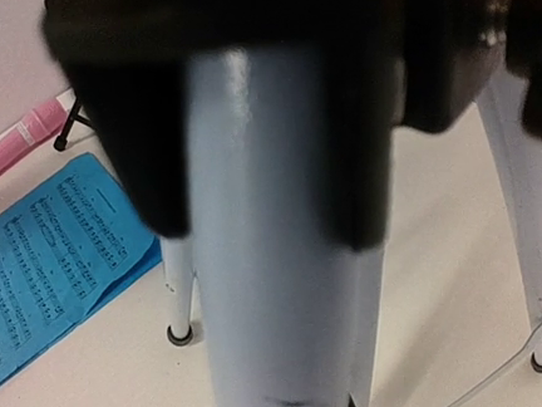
Of the pink microphone at (0, 155) and pixel (178, 390), the more remote from the camera is the pink microphone at (0, 155).
The estimated depth of pixel (84, 204) from the camera is 45 cm.
Straight-line distance, pixel (178, 390) to the pink microphone at (0, 155): 41 cm.
Pixel (124, 406) is at a depth of 30 cm.
distance from pixel (21, 249) to pixel (510, 233) is roughly 49 cm
